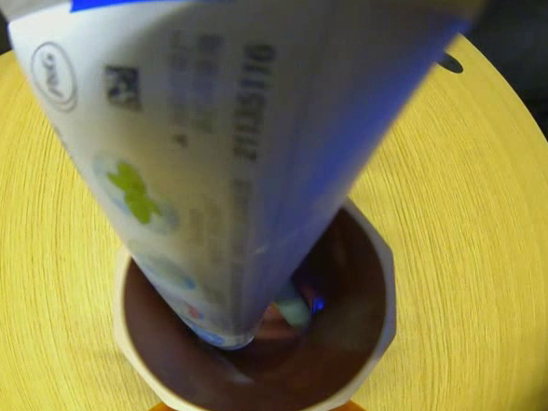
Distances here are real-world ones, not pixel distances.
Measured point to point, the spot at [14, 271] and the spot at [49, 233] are 2.5 inches apart.
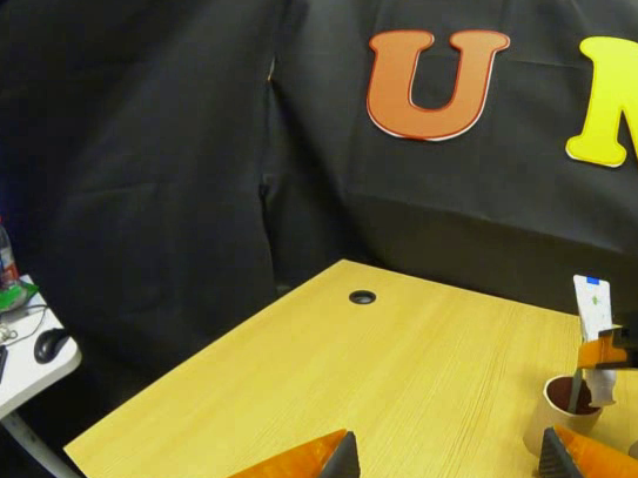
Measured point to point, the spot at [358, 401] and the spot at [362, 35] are 30.7 inches apart.
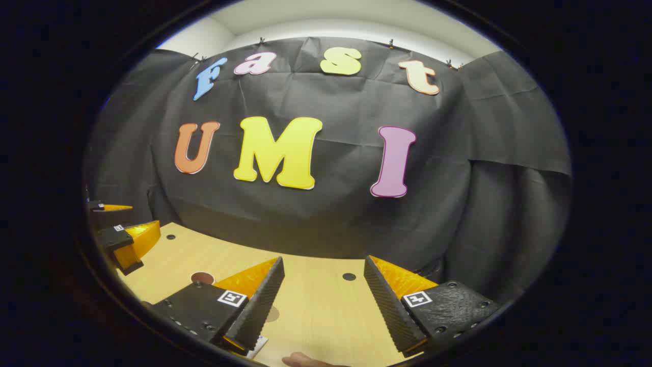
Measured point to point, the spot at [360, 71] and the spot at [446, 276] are 48.7 inches apart.
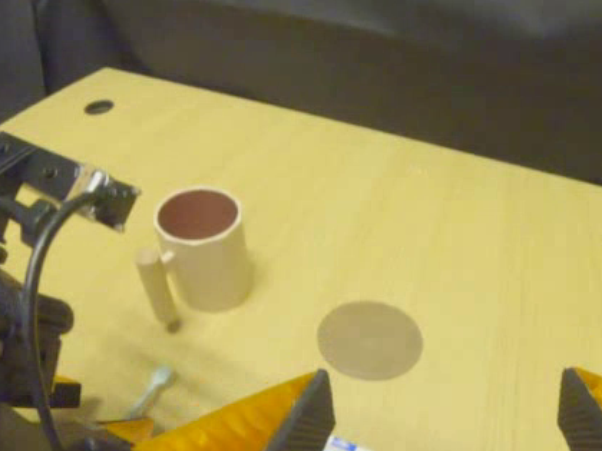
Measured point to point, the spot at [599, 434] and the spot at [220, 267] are 12.7 inches apart.
